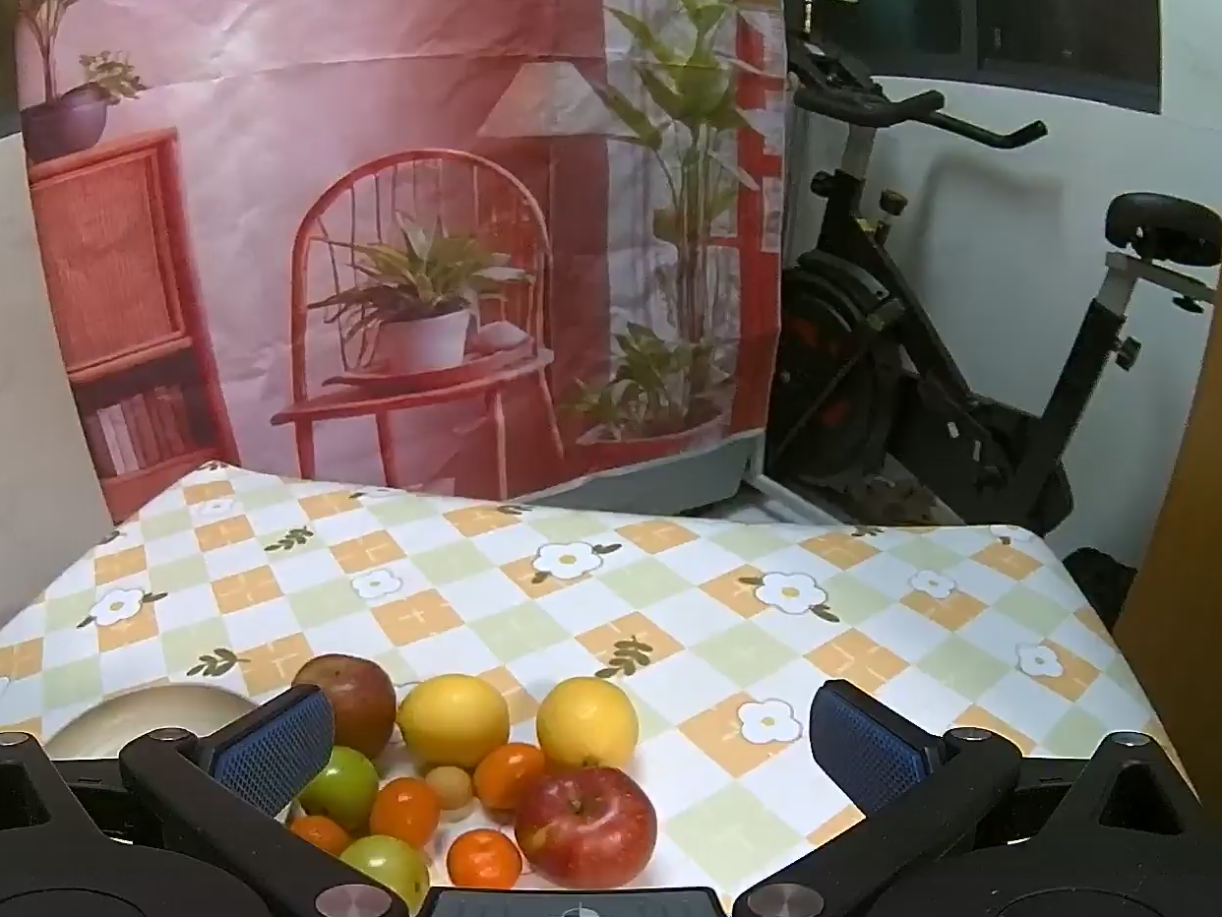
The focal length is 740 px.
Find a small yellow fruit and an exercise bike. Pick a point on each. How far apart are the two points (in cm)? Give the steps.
Small yellow fruit: at (585, 722), depth ≈ 38.0 cm
Exercise bike: at (870, 385), depth ≈ 136.3 cm
Gap across the image ≈ 69.3 cm
Depth gap = 136.3 - 38.0 = 98.3 cm
Distance = √(gap across the image² + depth gap²) = √(69.3² + 98.3²) = 120.3 cm
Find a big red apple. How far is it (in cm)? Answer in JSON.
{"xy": [585, 828], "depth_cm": 31.3}
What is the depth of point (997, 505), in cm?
117.6
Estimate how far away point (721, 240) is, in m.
1.27
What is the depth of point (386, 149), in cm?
91.5
